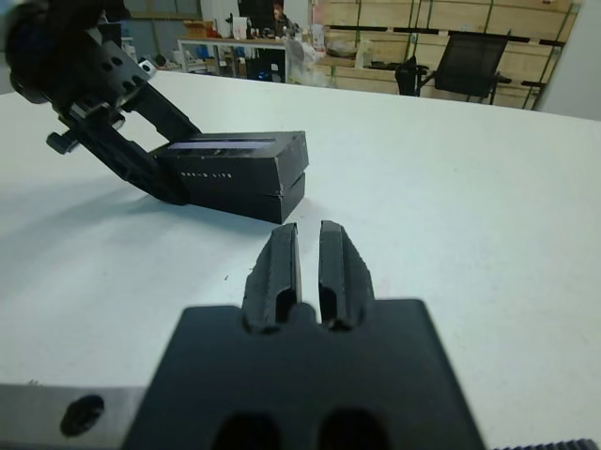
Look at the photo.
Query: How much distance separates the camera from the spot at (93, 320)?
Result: About 14.9 centimetres.
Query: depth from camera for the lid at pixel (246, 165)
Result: About 20.8 centimetres.
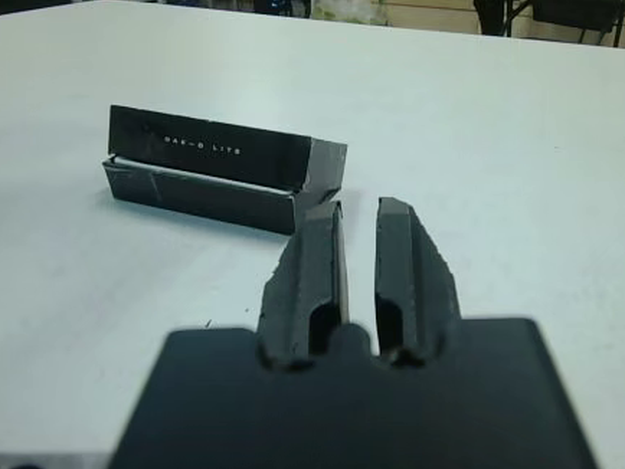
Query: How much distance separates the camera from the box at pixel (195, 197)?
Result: About 22.8 centimetres.
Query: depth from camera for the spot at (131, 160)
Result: About 24.3 centimetres.
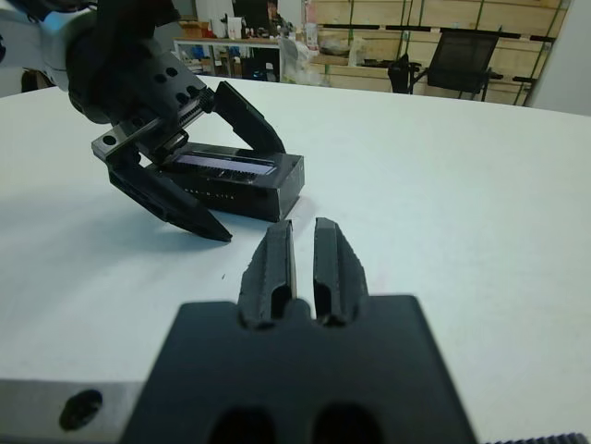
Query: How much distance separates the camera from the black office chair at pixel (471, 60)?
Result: About 184.9 centimetres.
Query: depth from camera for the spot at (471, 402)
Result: About 11.1 centimetres.
